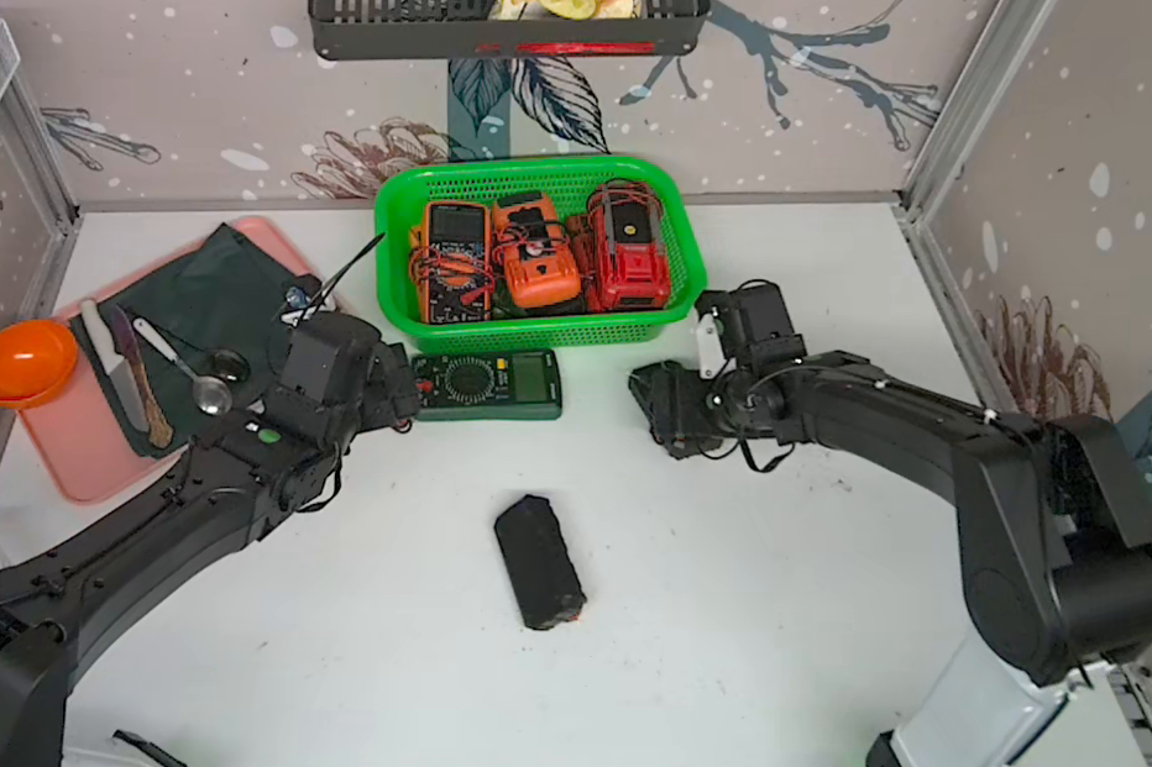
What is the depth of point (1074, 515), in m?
0.539
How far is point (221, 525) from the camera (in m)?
0.559
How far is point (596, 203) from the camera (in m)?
1.103
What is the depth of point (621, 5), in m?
0.888
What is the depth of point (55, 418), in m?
1.020
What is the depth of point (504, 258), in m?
1.072
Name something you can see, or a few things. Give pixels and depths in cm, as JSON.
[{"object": "large orange multimeter", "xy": [539, 264], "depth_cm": 104.3}, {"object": "small orange-black multimeter", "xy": [451, 245], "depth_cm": 106.1}, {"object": "black rectangular case", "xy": [548, 587], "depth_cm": 87.0}, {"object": "knife on cutting board", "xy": [113, 332], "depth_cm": 109.0}, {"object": "orange plastic bowl", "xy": [26, 362], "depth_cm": 103.3}]
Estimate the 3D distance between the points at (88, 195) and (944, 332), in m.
1.141
